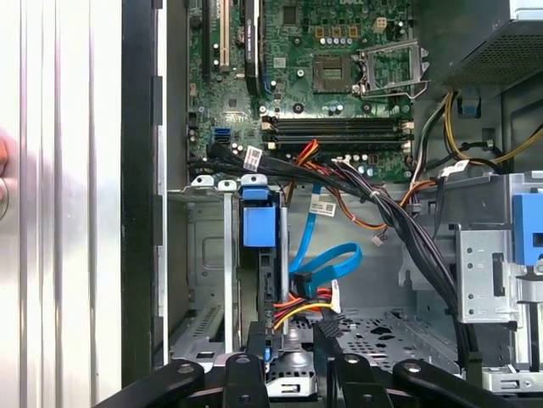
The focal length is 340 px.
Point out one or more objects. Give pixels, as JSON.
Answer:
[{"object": "blue flat wire", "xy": [327, 259]}]

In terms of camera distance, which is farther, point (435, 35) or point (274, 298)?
point (435, 35)

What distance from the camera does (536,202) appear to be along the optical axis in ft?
0.69

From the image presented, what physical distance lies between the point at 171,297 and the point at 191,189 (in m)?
0.11

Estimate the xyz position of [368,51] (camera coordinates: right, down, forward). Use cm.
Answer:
(10.7, -16.8, 36.1)

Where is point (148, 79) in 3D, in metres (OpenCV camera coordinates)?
(-0.075, -0.079, 0.207)

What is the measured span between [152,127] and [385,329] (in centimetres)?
28.0

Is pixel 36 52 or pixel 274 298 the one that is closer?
pixel 274 298

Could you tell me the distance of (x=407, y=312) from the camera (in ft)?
1.23

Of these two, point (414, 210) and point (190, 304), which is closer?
point (414, 210)

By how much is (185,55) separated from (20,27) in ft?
0.66

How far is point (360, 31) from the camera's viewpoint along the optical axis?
36.9 centimetres

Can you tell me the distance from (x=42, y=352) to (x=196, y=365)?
37.4cm

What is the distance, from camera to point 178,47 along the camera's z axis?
0.33 m

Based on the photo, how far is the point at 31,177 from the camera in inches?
15.06

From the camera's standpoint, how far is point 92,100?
385mm

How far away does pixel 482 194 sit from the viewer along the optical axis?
9.79 inches

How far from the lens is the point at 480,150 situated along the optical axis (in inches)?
14.76
